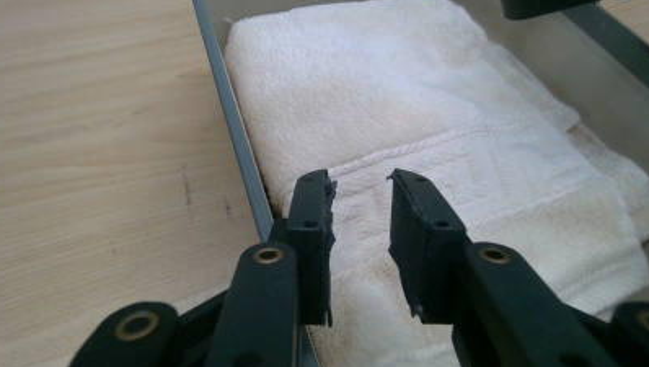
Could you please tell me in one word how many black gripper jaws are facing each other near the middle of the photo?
Two

Of the two, the surface at [22, 159] and the surface at [628, 144], which is closest to the camera?
Between the surface at [22, 159] and the surface at [628, 144], the one more in the foreground is the surface at [628, 144].

Which is closest to the camera between the folded white towel at pixel [436, 131] and the surface at [175, 157]?
For the folded white towel at pixel [436, 131] versus the surface at [175, 157], closer to the camera is the folded white towel at pixel [436, 131].

Give an estimate of the distance between the surface at [22, 159] and the surface at [628, 144].
distance from the surface at [22, 159] to the surface at [628, 144] is roughly 34.1 centimetres

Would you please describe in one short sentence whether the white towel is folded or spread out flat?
The white towel is folded.

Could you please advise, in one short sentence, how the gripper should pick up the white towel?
Pinch the soft fabric firmly and lift it slowly, keeping clear of the box's sides.

